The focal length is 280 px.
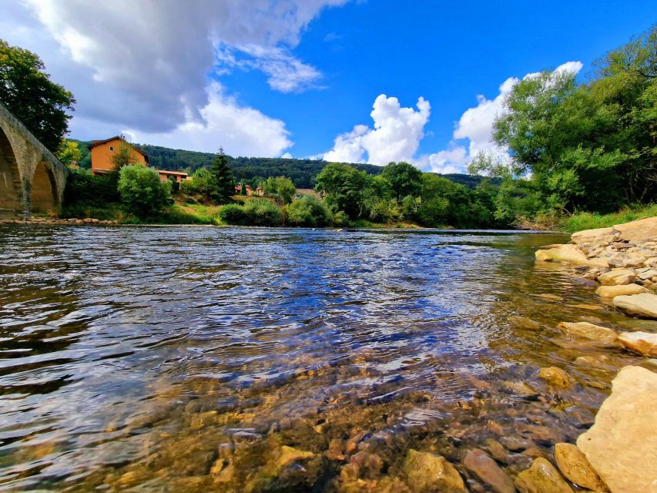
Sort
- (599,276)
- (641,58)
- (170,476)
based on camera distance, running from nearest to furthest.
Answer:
(170,476) → (599,276) → (641,58)

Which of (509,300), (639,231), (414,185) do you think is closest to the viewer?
(509,300)

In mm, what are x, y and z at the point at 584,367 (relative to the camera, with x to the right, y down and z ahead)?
(2645, 1251, 2889)

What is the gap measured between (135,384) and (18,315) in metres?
2.77

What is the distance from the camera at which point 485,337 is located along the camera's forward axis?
12.2ft

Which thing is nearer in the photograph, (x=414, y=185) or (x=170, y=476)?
(x=170, y=476)

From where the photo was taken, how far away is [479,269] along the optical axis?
8.98 meters

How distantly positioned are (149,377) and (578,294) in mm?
7615

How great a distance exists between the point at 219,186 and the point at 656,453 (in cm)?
6181

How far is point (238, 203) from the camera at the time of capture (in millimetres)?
48969

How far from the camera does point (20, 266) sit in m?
6.68

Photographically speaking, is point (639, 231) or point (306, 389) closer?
point (306, 389)

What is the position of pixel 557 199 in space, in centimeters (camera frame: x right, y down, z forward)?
(1777, -362, 2177)

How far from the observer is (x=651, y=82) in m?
19.6

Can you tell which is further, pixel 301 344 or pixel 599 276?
pixel 599 276

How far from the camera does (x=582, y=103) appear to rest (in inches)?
865

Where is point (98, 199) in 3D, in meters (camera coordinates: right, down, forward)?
(-32.09, -6.49, 39.03)

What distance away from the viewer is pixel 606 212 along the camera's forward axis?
2192 cm

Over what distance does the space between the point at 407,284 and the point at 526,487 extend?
5216 millimetres

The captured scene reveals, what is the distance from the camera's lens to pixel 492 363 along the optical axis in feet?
9.87

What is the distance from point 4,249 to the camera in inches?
370

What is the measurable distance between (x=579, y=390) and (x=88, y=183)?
52.6 m

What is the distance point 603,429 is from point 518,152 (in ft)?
96.1
